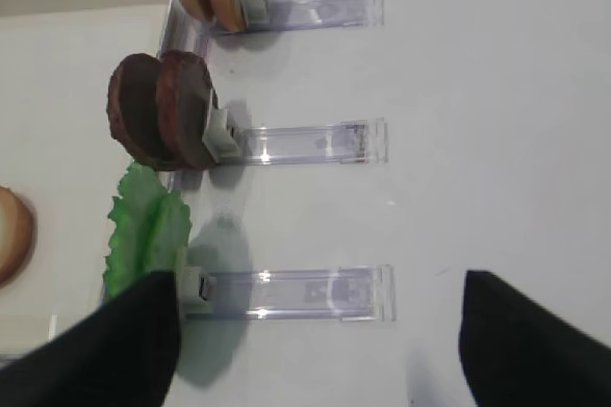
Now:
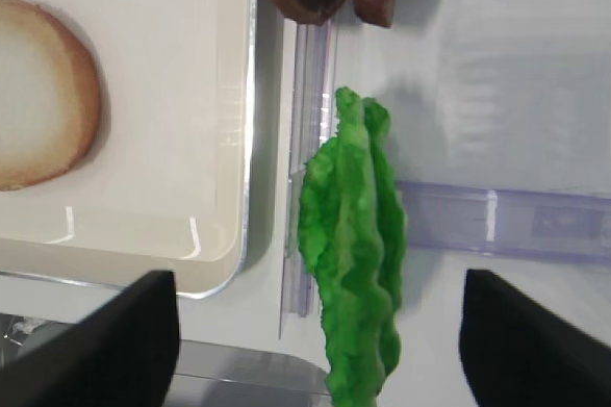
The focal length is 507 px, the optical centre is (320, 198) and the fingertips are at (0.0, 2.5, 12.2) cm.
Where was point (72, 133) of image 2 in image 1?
[2, 256]
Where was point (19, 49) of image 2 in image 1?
out of view
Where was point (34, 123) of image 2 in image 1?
out of view
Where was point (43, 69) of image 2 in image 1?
out of view
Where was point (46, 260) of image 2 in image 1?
out of view
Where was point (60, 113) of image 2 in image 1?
[0, 244]
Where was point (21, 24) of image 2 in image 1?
out of view
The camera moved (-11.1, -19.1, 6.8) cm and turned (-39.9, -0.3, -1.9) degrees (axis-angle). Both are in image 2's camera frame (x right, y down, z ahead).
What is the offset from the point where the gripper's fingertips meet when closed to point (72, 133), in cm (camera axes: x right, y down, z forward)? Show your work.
In image 1: (2, 256)
Lens distortion: small
Corrected for the turn = (2, 256) rotated by (39.9, 0.3, 1.9) degrees = (-52, -150)
Shift in y = -150 - 133 = -283 px
Pixels from centre = -150 - 198 = -348 px
Depth = (focal length * move down - pixels from centre * move ahead) / shift = (507 * (-19.1) - (-348) * 6.8) / (-283) = (-9683.7 - (-2366.4)) / (-283) = -7317.3 / (-283) = 25.9 cm
Right of the camera = (x - centre x) * depth / focal length = (72 - 320) * 25.9 / 507 = -12.7 cm
Down from the camera = (y - centre y) * depth / focal length = (133 - 198) * 25.9 / 507 = -3.3 cm
From the fingertips = (right, down, depth) - fingertips = (-12.7, -3.3, 25.9) - (0.0, 2.5, 12.2) = (-12.7, -5.8, 13.7) cm
Between the fingers? no
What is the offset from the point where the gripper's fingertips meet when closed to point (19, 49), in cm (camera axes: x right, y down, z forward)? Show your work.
In image 1: out of view, so can't triangulate
Depth by eye: about 24.8 cm
Right of the camera: about -14.6 cm
Down from the camera: about -7.2 cm
From the fingertips = (right, down, depth) - fingertips = (-14.6, -7.2, 24.8) - (0.0, 2.5, 12.2) = (-14.6, -9.7, 12.6) cm
Between the fingers? no
